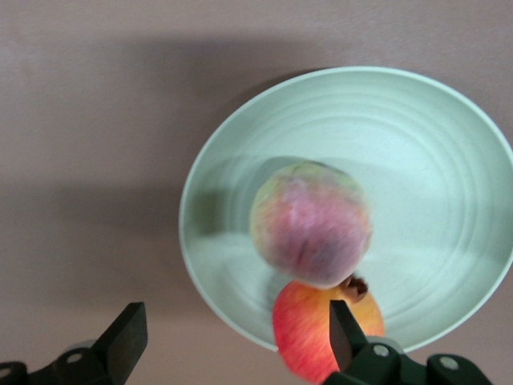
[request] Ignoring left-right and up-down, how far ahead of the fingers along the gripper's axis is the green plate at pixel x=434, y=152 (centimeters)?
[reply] 4.8 cm.
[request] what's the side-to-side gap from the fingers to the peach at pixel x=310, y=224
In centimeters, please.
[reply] 4.0 cm to the right.
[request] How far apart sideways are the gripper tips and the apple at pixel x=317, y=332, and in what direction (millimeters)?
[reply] 49 mm to the right.
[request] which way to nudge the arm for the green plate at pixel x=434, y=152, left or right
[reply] Right.
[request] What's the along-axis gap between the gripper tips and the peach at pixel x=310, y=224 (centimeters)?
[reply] 1.2 cm.
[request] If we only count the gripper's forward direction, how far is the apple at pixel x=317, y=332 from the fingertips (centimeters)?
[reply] 3.3 cm.
